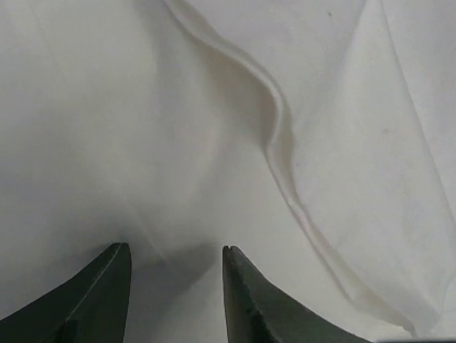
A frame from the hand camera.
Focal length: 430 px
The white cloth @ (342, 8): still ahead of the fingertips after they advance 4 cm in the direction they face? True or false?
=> true
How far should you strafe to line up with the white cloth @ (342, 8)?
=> 6.4 cm to the right
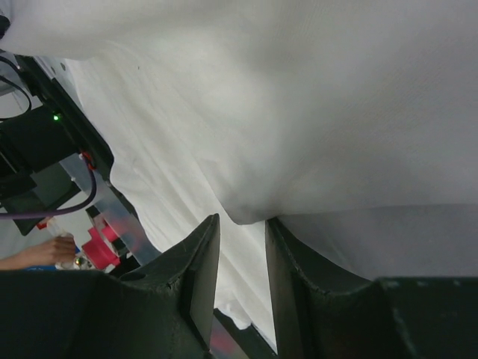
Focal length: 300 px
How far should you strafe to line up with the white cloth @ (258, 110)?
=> 0.6 cm to the right
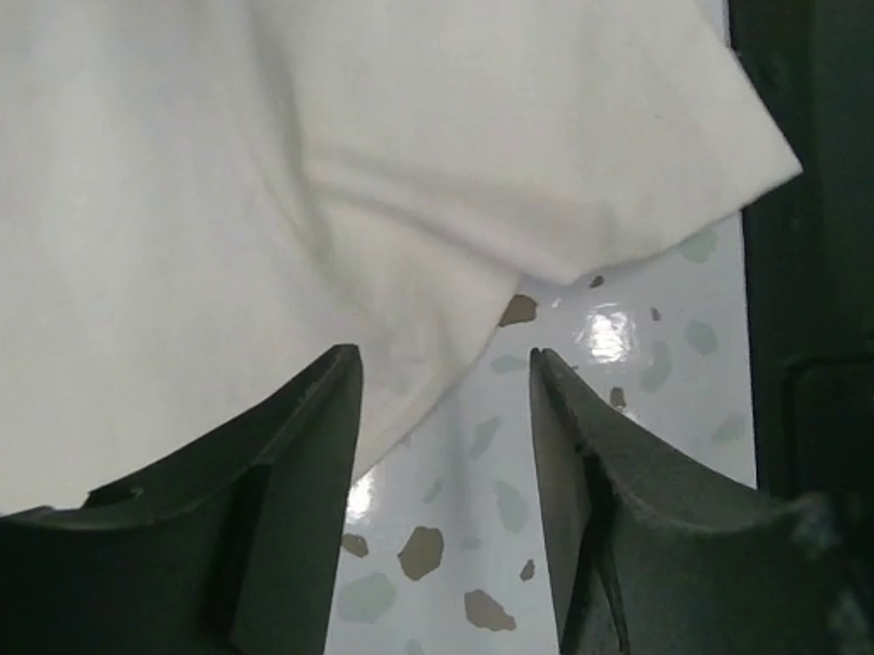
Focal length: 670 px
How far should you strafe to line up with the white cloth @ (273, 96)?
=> 6.7 cm to the left
